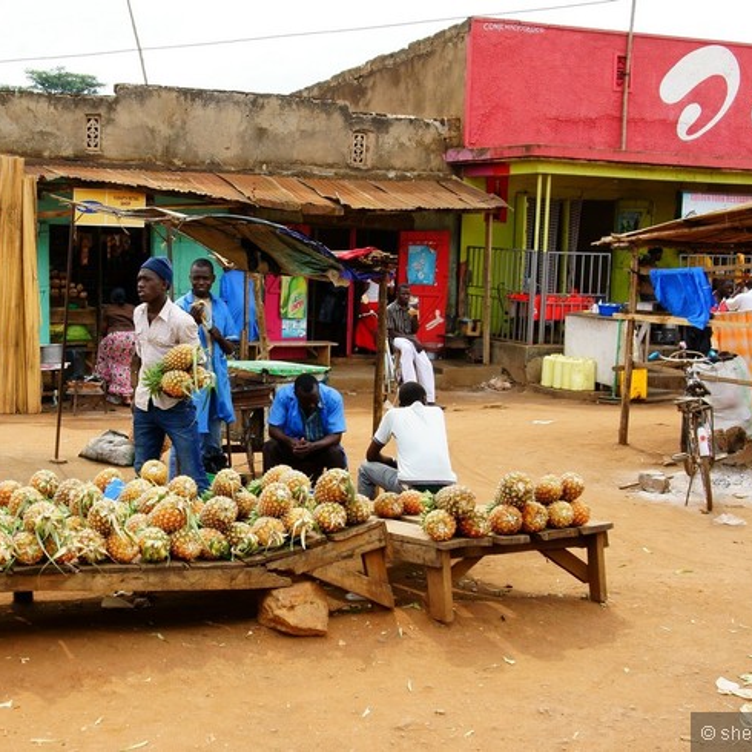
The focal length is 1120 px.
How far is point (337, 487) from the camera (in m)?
6.039
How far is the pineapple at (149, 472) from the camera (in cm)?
670.3
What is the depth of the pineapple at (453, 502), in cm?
607.0
